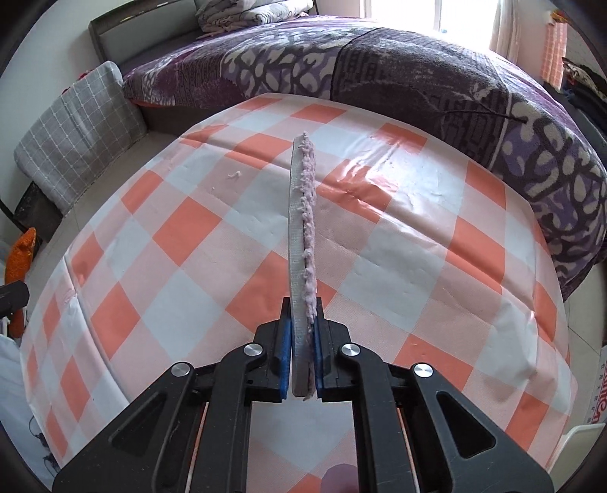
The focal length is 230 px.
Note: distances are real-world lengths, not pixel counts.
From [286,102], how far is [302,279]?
0.316 meters

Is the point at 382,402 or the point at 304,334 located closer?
the point at 382,402

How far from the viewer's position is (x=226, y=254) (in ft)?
0.569

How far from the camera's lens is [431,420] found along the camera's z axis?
4.3 centimetres

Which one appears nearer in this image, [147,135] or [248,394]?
[248,394]

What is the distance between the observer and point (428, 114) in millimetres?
245

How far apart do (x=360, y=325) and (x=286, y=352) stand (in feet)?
0.236

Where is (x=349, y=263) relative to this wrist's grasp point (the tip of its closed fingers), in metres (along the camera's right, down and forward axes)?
(0.030, -0.026, 0.029)

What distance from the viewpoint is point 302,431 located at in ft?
0.354

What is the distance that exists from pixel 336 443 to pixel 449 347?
0.306 feet

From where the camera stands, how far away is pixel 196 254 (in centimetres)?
17.7

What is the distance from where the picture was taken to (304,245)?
10.4cm

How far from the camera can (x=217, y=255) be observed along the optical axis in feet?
0.570

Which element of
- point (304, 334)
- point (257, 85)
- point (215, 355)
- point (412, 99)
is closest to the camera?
point (304, 334)

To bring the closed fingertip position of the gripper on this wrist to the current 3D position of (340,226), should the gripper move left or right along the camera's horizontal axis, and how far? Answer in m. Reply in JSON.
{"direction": "right", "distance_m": 0.026}

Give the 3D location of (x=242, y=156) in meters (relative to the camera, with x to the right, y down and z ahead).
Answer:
(-0.062, -0.094, 0.221)

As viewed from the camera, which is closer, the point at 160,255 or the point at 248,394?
the point at 248,394

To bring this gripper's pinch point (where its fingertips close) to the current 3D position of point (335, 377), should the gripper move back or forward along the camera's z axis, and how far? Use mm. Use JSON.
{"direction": "back", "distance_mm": 62}

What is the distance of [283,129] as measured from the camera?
24.7cm

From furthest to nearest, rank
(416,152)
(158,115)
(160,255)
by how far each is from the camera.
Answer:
(158,115) > (416,152) > (160,255)

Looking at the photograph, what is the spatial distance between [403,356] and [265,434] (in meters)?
0.098

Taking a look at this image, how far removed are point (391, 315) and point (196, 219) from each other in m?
0.177

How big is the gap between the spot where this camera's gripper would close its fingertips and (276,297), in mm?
32

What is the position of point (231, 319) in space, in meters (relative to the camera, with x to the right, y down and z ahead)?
(-0.049, 0.049, 0.149)

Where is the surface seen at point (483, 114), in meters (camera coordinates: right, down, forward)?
(0.234, -0.174, 0.197)

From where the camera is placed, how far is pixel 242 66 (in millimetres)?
360

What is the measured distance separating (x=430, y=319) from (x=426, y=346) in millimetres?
18
